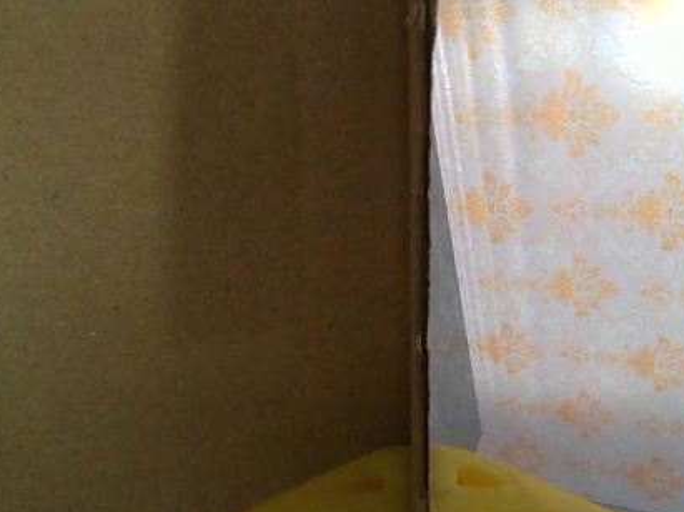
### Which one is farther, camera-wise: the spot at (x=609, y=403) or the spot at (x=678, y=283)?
the spot at (x=609, y=403)

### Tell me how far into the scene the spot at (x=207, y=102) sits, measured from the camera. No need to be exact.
4 in

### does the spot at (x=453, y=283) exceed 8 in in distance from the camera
yes

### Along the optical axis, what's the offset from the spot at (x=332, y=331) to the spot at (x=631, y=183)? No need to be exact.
13 in

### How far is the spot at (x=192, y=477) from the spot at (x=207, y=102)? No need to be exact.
2 in

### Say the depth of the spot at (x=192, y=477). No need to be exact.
4 in

